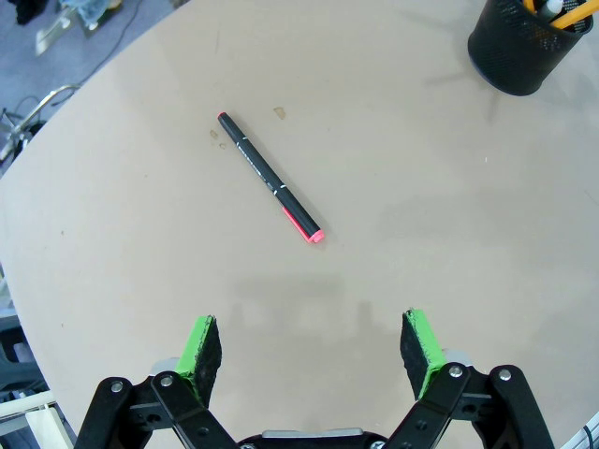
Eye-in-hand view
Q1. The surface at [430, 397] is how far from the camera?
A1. 83 millimeters

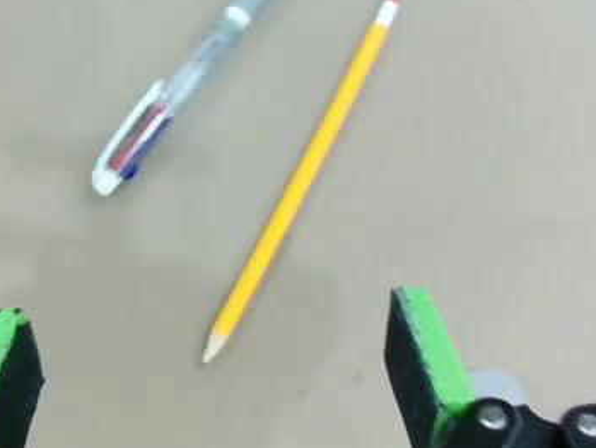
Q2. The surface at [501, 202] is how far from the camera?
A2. 295 millimeters

